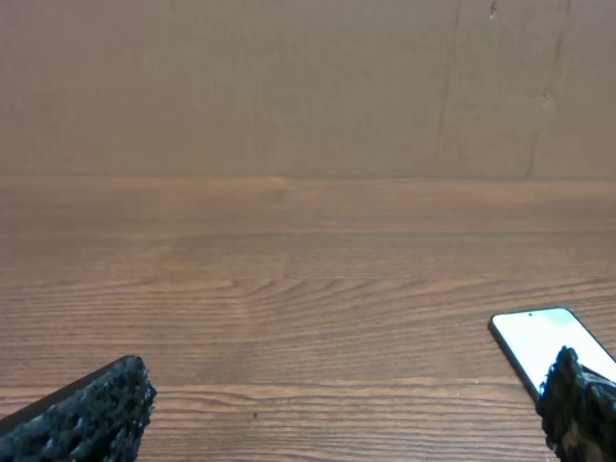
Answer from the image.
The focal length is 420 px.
* **distance from camera to the phone:** 34 cm
* **side shift to align with the phone:** right: 14 cm
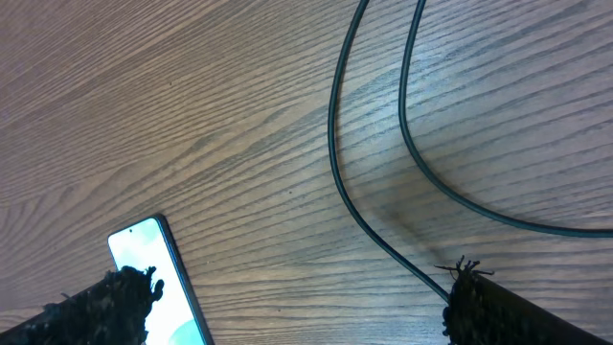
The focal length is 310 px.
* **distance from camera to the phone:** 29 cm
* **side shift to align with the phone:** left: 15 cm
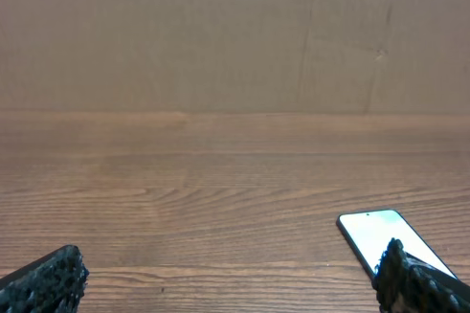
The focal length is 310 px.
* **distance from camera to the phone:** 34 cm
* **side shift to align with the phone:** right: 14 cm
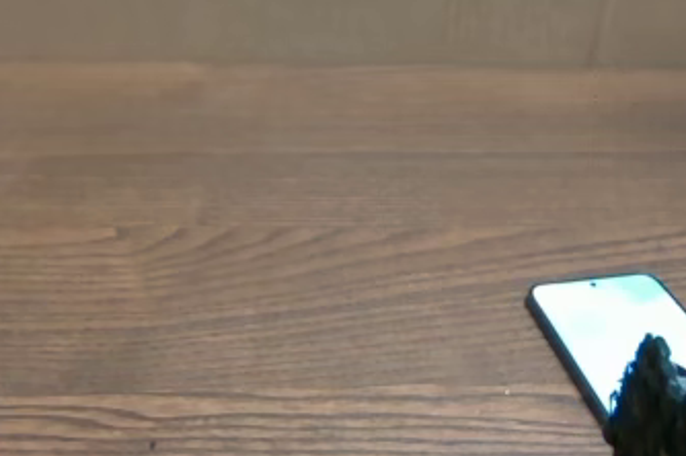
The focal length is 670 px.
* **distance from camera to the phone:** 34 cm
* **side shift to align with the phone:** right: 14 cm
